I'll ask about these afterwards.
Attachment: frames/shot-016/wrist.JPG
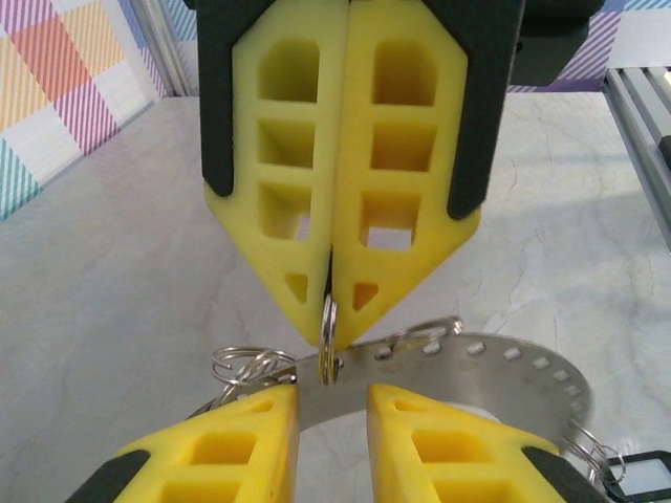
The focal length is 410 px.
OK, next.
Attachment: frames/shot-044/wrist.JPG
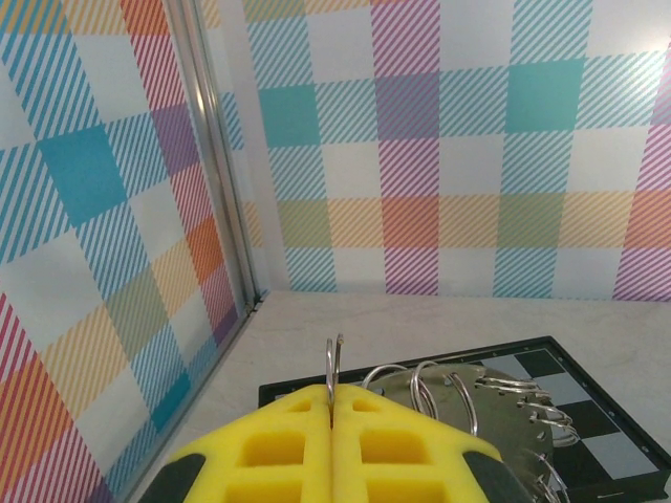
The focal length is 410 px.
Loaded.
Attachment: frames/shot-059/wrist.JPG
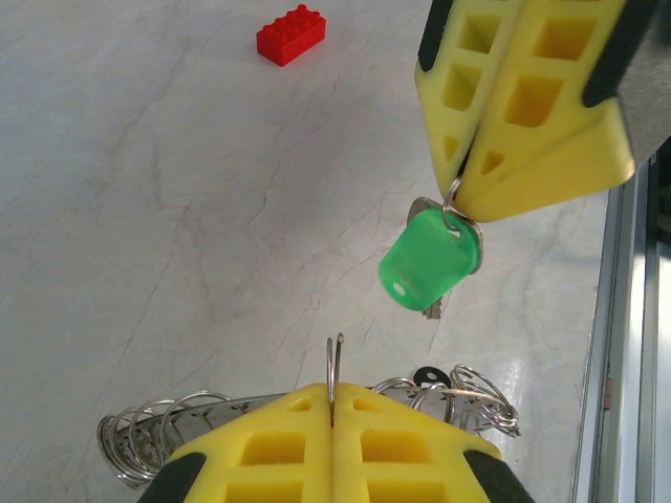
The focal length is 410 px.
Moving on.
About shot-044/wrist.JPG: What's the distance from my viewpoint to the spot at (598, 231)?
Approx. 59.4 centimetres.

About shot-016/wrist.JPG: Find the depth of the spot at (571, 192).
Approx. 40.1 centimetres.

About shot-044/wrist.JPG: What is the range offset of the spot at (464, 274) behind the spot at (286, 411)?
Approx. 59.0 centimetres.

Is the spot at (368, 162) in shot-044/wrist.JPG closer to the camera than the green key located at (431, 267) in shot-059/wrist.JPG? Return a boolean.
False

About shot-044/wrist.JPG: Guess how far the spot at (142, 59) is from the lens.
Approx. 50.3 centimetres.

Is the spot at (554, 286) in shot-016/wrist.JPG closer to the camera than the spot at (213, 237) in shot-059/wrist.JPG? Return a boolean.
False

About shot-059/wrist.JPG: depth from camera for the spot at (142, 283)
Approx. 25.4 centimetres.

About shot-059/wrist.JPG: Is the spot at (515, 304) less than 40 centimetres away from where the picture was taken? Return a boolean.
True

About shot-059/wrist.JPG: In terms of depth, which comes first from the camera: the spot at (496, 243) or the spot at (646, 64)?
The spot at (646, 64).

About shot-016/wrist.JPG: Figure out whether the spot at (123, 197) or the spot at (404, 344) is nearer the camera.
The spot at (404, 344).

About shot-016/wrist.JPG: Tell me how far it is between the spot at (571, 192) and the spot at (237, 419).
Approx. 42.4 centimetres.

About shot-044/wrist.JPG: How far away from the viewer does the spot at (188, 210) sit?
Approx. 60.6 centimetres.

